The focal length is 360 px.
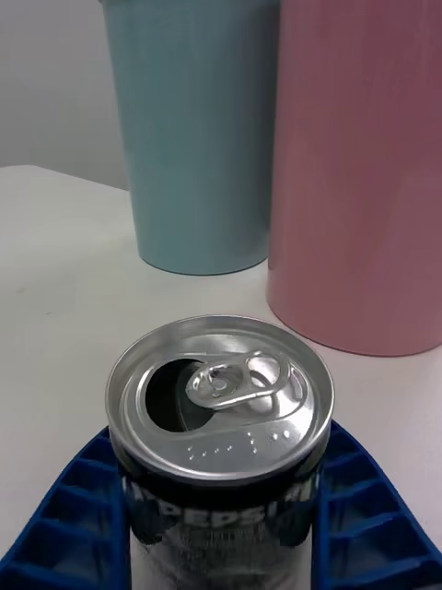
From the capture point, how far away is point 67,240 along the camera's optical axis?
1.401ft

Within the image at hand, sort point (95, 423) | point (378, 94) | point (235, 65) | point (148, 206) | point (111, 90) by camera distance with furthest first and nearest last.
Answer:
1. point (111, 90)
2. point (148, 206)
3. point (235, 65)
4. point (95, 423)
5. point (378, 94)

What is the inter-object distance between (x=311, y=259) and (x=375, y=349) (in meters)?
0.076

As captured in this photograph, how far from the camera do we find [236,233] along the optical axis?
13.16 inches

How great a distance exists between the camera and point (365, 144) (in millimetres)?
186

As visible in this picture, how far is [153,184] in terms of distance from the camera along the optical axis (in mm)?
317

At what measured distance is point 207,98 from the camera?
269 mm

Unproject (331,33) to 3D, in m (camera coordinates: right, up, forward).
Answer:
(0.055, 0.128, 0.174)

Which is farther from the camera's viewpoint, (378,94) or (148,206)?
(148,206)

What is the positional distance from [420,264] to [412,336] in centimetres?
5.4

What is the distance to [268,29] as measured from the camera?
25.7 cm

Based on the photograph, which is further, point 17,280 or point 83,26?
point 83,26

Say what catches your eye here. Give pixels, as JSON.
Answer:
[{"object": "aluminum can", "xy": [219, 433]}]

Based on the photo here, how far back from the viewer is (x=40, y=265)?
0.371 meters

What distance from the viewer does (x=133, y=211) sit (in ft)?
1.190

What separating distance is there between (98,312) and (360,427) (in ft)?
0.687

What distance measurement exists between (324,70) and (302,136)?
0.035 meters

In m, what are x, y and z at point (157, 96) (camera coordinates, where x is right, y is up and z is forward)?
(-0.046, 0.153, 0.273)
